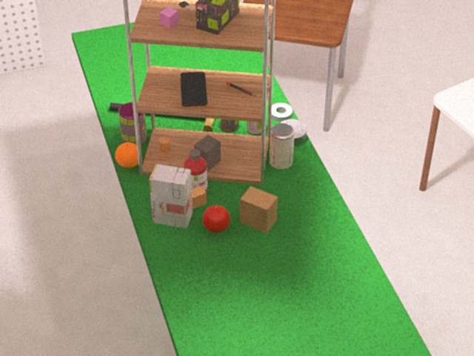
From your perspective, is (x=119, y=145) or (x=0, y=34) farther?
(x=0, y=34)

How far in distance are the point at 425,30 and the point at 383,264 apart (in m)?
1.534

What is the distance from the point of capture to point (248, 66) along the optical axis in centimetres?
309.7

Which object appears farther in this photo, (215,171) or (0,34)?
(0,34)

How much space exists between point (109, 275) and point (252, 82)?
3.887ft

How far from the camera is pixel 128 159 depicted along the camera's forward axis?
270.5 centimetres

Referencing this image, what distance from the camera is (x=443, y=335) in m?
3.331

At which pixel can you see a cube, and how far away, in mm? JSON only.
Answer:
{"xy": [169, 17], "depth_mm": 2421}

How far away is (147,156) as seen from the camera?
108.94 inches

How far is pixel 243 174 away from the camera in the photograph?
2711 mm

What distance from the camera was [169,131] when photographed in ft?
9.334

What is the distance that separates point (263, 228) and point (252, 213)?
5.1 centimetres

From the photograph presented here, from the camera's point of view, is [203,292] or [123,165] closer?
[203,292]

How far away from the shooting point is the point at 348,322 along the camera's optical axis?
2350 mm

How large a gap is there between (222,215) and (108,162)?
153.2 cm

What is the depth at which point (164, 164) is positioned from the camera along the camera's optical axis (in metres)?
2.742

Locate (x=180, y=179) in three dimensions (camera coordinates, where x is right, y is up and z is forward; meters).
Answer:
(-0.145, -0.003, 2.482)

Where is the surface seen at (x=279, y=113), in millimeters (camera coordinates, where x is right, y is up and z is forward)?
(127, 191, 2895)
